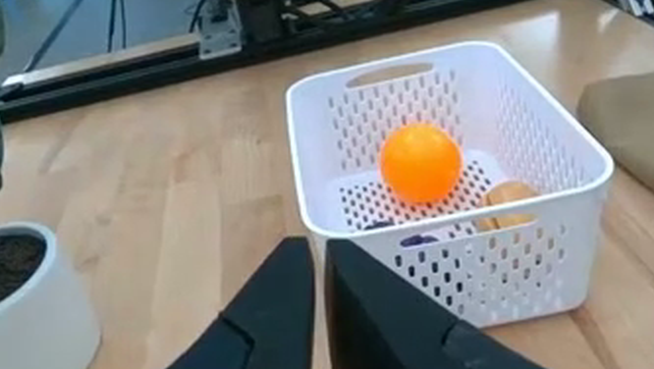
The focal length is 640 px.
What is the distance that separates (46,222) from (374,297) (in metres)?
0.500

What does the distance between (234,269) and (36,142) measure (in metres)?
0.359

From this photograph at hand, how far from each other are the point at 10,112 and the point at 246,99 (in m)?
0.295

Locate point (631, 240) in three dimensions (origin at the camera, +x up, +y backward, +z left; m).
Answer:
(-0.032, -0.386, -0.174)

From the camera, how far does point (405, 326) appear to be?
0.075 m

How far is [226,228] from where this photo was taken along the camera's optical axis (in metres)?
0.466

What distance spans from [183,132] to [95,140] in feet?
0.334

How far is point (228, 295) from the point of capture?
1.329 feet

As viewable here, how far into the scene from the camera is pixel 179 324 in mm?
390

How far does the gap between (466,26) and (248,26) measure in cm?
24.2

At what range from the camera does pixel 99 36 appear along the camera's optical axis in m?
3.179

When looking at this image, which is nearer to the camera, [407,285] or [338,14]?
[407,285]

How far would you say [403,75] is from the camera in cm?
51.1

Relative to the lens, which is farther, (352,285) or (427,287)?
(427,287)

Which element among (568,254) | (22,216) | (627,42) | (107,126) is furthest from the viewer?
(107,126)

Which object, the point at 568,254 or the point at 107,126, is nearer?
the point at 568,254

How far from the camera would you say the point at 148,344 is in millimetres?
380

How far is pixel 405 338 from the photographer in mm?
73

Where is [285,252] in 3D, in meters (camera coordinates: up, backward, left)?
(-0.011, -0.101, 0.007)

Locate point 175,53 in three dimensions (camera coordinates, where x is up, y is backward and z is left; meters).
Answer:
(0.158, -0.748, 0.184)

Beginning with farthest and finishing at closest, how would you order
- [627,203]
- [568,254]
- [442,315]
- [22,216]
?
[22,216], [627,203], [568,254], [442,315]

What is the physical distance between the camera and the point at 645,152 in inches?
16.90

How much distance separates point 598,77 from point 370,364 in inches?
21.03
